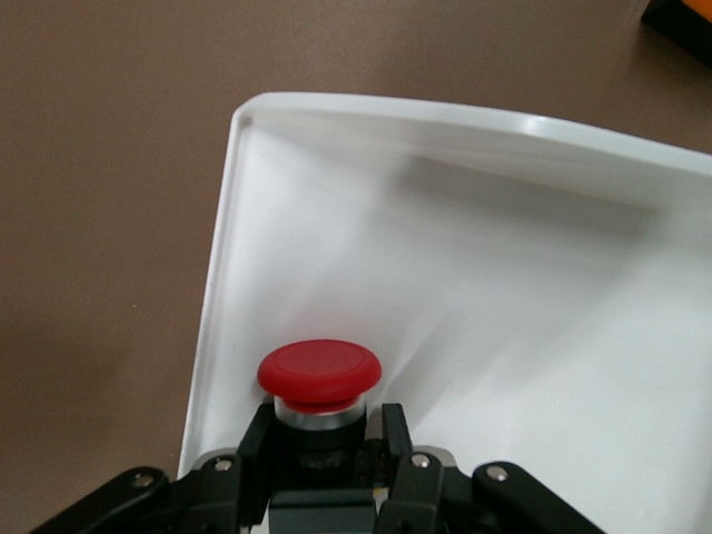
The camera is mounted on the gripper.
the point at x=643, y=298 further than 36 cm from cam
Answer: no
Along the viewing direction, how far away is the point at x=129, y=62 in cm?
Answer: 26.4
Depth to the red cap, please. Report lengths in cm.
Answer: 12.8
